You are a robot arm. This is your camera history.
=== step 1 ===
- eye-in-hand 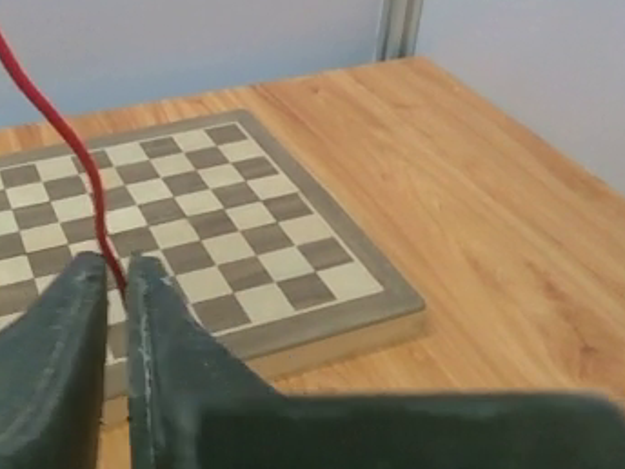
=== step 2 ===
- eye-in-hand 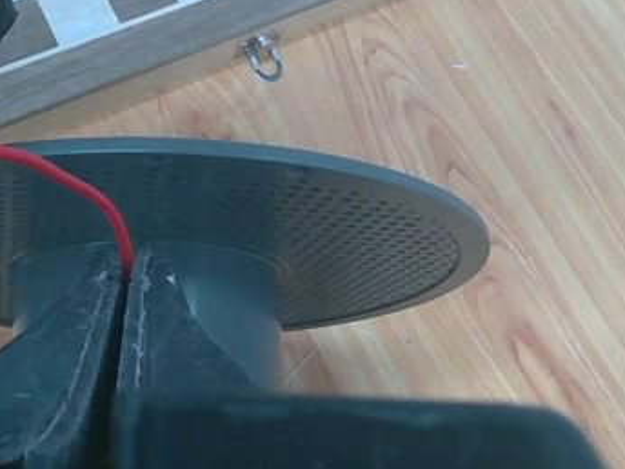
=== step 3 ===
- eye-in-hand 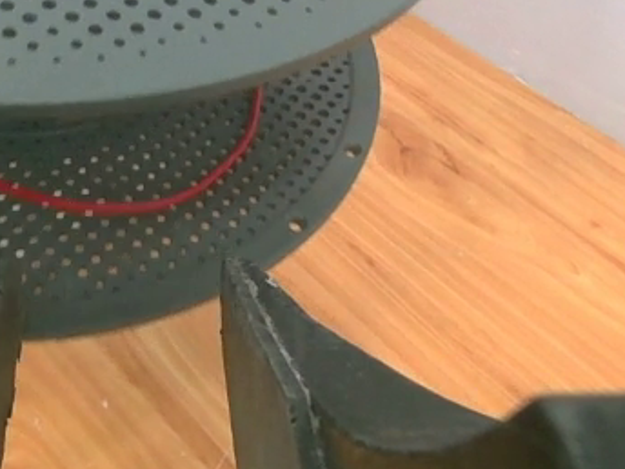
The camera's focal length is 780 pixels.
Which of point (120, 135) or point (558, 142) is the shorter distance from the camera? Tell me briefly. Point (120, 135), it seems.
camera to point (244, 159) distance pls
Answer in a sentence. It's roughly 19.7 cm from the lens.
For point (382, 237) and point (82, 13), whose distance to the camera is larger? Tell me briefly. Looks like point (382, 237).
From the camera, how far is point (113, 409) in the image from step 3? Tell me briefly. 44.0 cm or so.
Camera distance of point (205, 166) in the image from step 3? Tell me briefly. Maybe 19.2 cm.
